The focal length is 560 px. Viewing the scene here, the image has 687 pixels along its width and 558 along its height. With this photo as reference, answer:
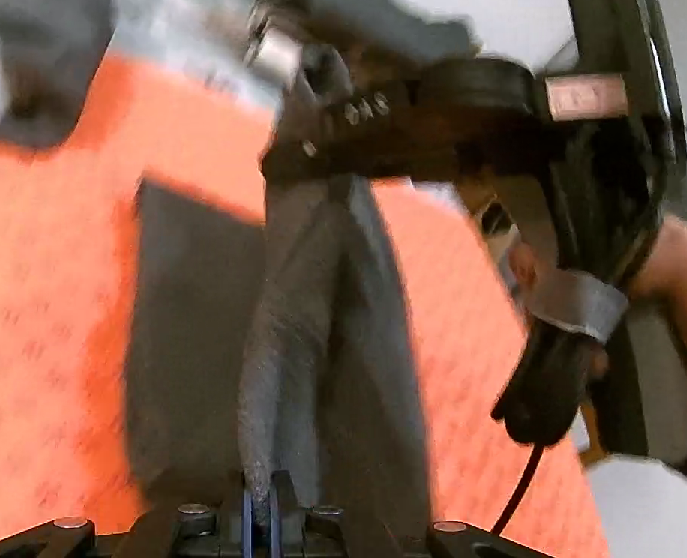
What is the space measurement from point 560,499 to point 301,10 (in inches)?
21.86

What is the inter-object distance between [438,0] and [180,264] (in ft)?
4.218

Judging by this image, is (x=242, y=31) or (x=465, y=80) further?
(x=242, y=31)

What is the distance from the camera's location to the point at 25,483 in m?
0.194

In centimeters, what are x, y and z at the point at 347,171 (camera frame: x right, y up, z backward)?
(0.2, 4.4, -23.1)

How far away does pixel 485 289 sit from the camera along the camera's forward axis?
0.615 metres

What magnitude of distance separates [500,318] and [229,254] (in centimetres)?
35.5

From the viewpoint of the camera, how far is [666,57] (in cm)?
15.2

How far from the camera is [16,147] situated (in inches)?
12.18

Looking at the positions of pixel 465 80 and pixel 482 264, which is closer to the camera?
pixel 465 80

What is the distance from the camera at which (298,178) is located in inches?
9.64

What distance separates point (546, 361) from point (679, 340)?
0.061 m

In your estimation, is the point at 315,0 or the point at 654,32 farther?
the point at 315,0

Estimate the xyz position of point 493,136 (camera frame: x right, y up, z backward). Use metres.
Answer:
(0.052, 0.050, -0.185)

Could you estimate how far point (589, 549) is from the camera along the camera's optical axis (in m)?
0.439

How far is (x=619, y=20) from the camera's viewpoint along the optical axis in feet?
0.500

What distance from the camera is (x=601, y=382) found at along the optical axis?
0.183 m

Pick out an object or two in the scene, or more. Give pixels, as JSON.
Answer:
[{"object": "dark grey garment", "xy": [304, 308]}]
